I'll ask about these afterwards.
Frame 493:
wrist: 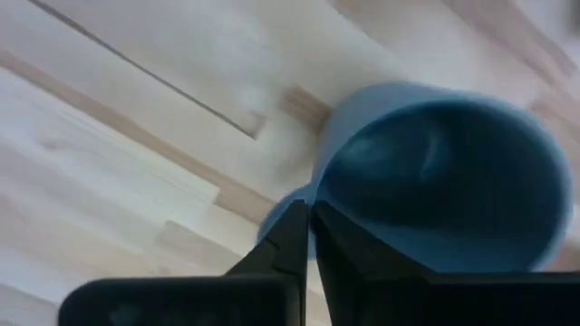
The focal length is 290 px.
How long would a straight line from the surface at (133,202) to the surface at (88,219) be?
3.9 cm
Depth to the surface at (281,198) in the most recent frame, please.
19.7 cm
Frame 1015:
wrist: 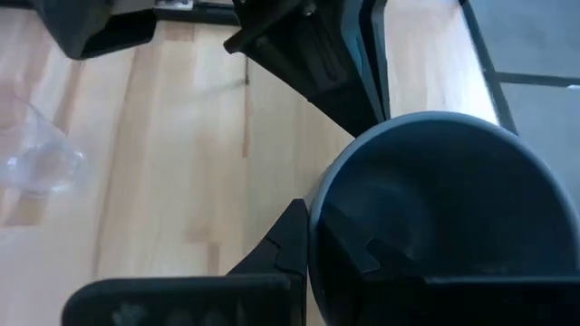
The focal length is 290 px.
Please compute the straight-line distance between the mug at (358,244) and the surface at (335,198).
7.2 cm
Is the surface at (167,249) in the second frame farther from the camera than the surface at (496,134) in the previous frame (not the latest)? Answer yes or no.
yes
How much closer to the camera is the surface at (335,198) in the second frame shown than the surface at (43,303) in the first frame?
9.8 cm
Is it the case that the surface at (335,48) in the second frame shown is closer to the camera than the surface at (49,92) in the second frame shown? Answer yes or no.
yes
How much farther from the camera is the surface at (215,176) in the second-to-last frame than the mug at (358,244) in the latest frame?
12.0 cm
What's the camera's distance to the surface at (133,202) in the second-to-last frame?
20.1 cm
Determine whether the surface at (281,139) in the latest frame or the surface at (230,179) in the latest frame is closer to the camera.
the surface at (281,139) in the latest frame
